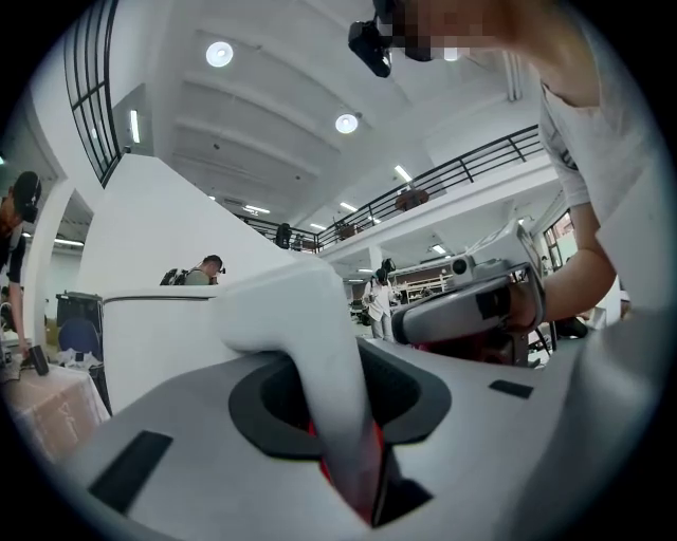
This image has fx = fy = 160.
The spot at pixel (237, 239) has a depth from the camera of 2.41 m.
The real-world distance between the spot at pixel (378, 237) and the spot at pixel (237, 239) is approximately 3.07 m.
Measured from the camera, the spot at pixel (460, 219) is 2.87 m away.
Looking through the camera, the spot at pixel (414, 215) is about 3.20 m away.
